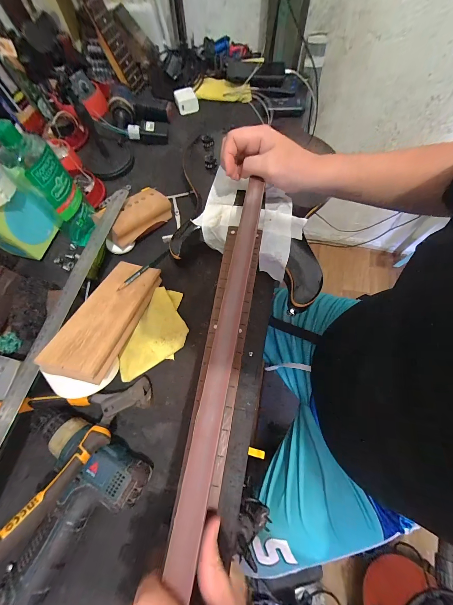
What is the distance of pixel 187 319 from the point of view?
40.7 cm

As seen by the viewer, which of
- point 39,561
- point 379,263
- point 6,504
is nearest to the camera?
point 39,561

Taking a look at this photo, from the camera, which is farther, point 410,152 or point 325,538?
point 325,538

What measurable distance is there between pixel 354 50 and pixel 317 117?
0.536 feet

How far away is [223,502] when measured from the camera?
0.305 meters

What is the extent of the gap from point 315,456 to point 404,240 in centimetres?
120.8

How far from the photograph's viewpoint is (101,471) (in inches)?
11.39

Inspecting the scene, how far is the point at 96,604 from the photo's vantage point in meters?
0.270

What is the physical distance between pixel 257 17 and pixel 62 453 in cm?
98.0

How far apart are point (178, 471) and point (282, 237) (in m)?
0.378

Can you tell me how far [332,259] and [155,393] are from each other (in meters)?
1.200

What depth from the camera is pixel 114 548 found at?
0.291 metres

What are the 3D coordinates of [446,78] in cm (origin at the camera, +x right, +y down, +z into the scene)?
(63.5, -64.5, 67.8)

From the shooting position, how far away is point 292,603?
73.4 cm

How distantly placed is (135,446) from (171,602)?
182mm

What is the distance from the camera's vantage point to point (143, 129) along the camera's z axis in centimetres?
55.5

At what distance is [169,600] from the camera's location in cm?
18.0

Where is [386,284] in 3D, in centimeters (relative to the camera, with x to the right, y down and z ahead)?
(81.9, -9.1, 120.7)

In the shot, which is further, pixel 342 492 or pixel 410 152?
pixel 342 492

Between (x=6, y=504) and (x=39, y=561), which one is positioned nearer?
(x=39, y=561)

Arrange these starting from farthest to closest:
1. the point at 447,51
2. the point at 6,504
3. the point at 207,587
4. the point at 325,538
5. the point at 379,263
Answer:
the point at 379,263 → the point at 447,51 → the point at 325,538 → the point at 6,504 → the point at 207,587

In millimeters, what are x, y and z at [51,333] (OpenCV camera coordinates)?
(-241, 42, 324)

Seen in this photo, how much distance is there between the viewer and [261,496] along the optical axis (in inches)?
19.68
